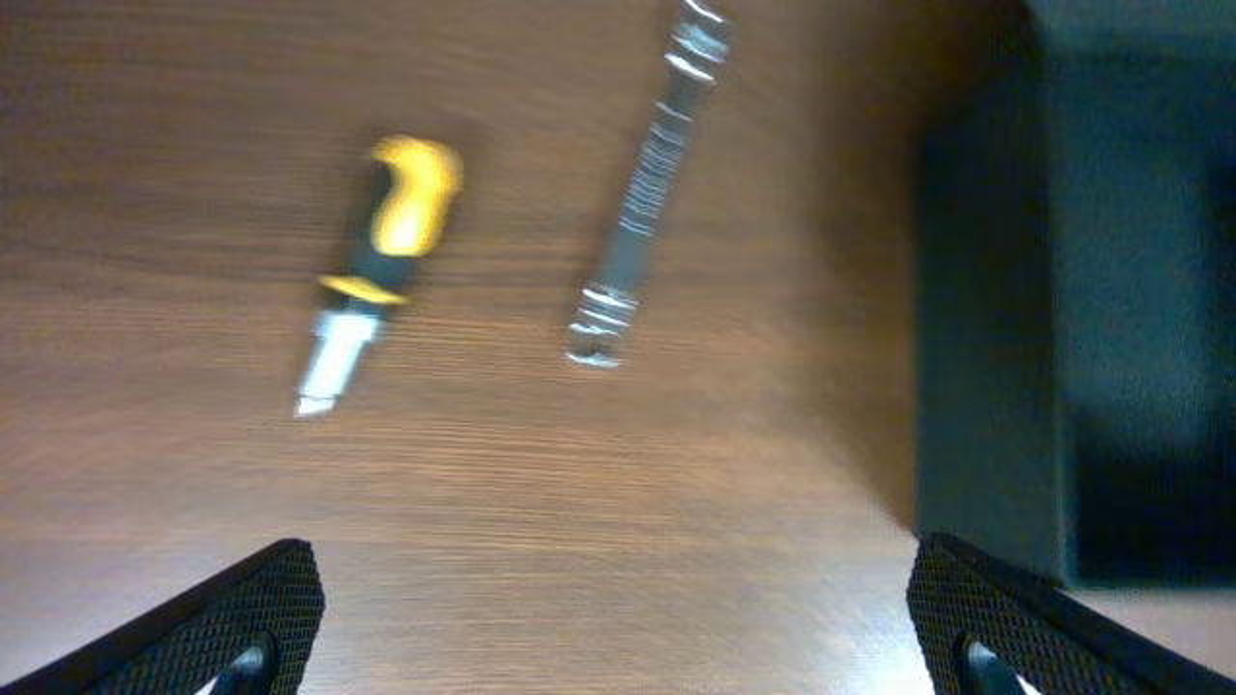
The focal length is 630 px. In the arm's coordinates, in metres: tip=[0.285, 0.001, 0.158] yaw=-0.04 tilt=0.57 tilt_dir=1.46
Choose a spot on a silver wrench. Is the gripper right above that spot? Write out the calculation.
Silver wrench: pixel (688, 68)
Spot straight below the gripper: (597, 473)
Error right in the image ≈ 0.039 m
Error up in the image ≈ 0.181 m
Image right, in the arm's axes = (cos(yaw), sin(yaw)) = (cos(-0.04), sin(-0.04)) = (0.999, -0.040)
Image up, in the arm's axes = (-sin(yaw), cos(yaw)) = (0.040, 0.999)
Move = error right × image right + error up × image up = 0.039 × (0.999, -0.040) + 0.181 × (0.040, 0.999) = (0.046, 0.179) m
Target = tip + move = (0.285, 0.001) + (0.046, 0.179) = (0.331, 0.180) m
Distance to move = √(0.046² + 0.179²) = 0.185 m
Lined up (within 0.02 m)? 0.185 ≥ 0.02, so no
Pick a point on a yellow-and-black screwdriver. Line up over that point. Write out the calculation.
Yellow-and-black screwdriver: pixel (400, 230)
Spot straight below the gripper: (597, 473)
Error right in the image ≈ -0.078 m
Error up in the image ≈ 0.094 m
Image right, in the arm's axes = (cos(yaw), sin(yaw)) = (cos(-0.04), sin(-0.04)) = (0.999, -0.040)
Image up, in the arm's axes = (-sin(yaw), cos(yaw)) = (0.040, 0.999)
Move = error right × image right + error up × image up = -0.078 × (0.999, -0.040) + 0.094 × (0.040, 0.999) = (-0.074, 0.097) m
Target = tip + move = (0.285, 0.001) + (-0.074, 0.097) = (0.211, 0.098) m
Distance to move = √((-0.074)² + 0.097²) = 0.122 m
Lined up already (within 0.02 m)? 0.122 ≥ 0.02, so no
